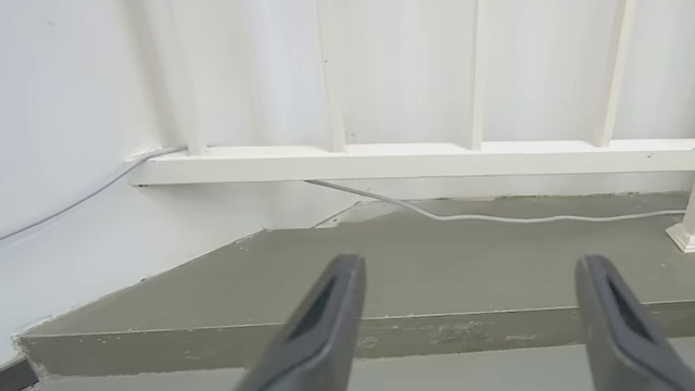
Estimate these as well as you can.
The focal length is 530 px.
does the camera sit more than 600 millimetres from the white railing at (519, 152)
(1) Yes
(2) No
(1) Yes
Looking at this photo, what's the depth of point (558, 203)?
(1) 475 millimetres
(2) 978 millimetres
(2) 978 millimetres
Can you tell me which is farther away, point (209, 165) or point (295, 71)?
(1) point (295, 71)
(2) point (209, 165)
(1) point (295, 71)
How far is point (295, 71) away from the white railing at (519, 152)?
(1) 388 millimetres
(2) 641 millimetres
(1) 388 millimetres
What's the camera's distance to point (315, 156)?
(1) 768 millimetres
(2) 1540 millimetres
(1) 768 millimetres
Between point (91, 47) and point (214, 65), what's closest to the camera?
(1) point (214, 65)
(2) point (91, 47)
(2) point (91, 47)
